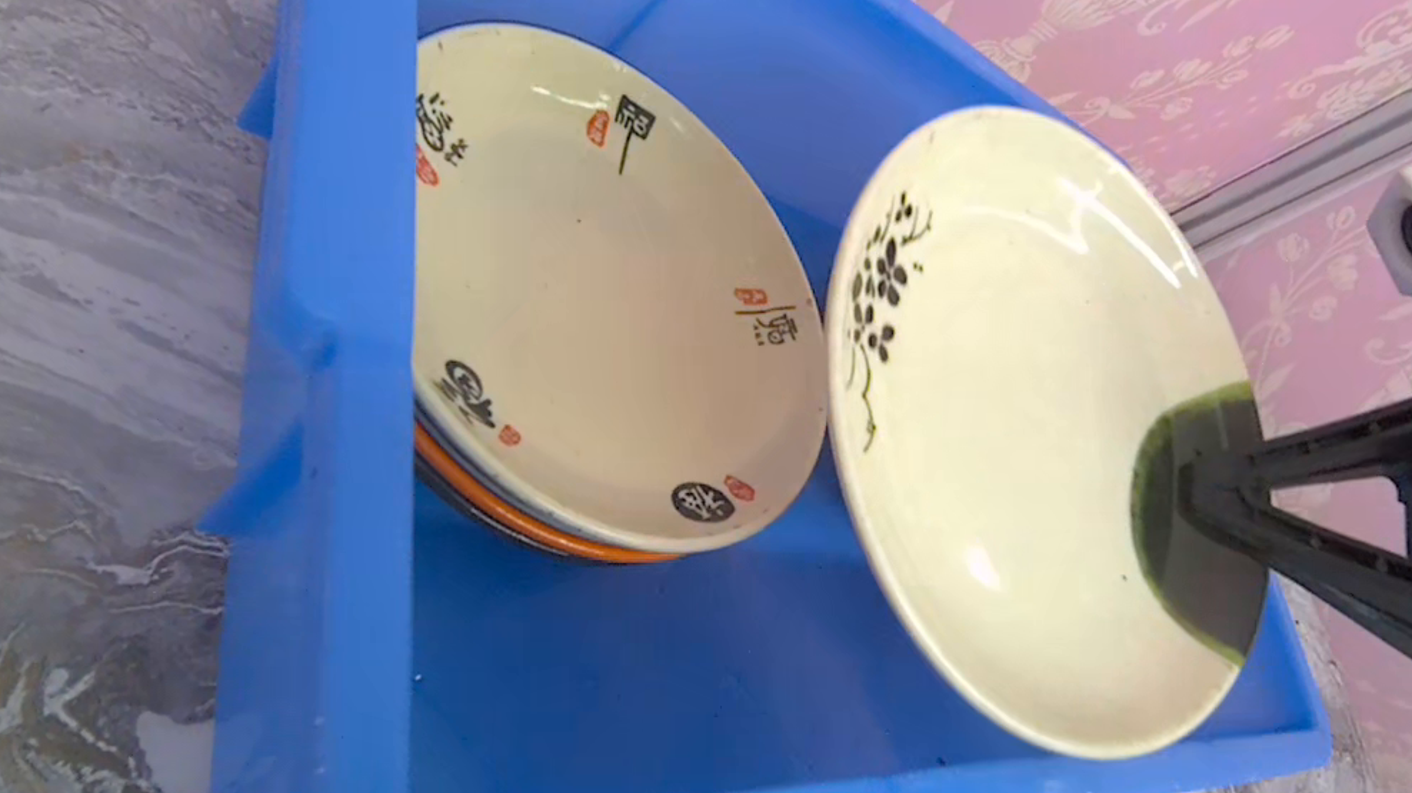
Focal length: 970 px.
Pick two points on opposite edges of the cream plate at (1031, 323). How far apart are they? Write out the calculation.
Actual size ≈ 15.0 cm
Opposite edges: (1019, 110), (1066, 752)
Size in the image = √((1066 − 1019)² + (752 − 110)²) = 644 px
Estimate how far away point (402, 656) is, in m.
0.129
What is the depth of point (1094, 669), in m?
0.232
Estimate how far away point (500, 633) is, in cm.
24.2
